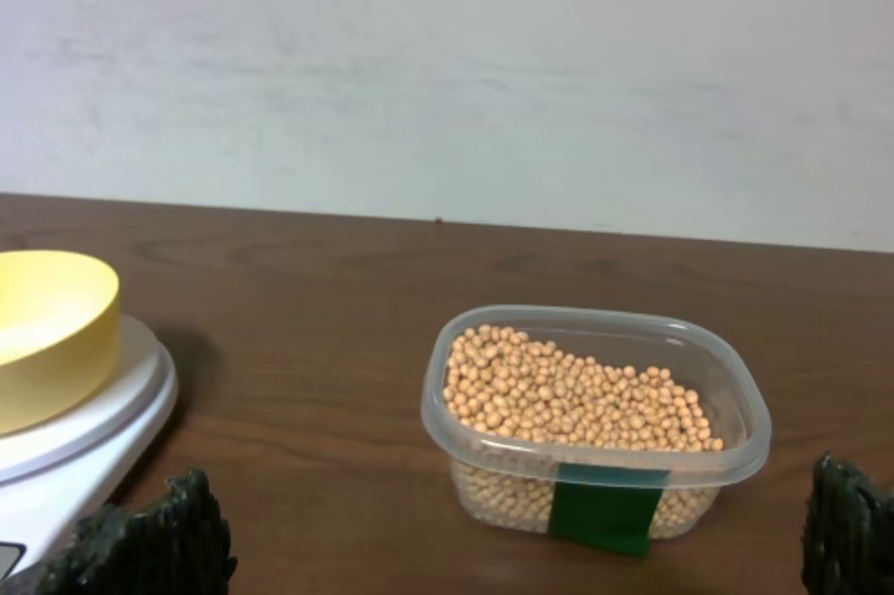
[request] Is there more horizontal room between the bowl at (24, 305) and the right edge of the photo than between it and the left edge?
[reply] yes
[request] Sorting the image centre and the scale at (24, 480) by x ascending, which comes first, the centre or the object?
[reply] the object
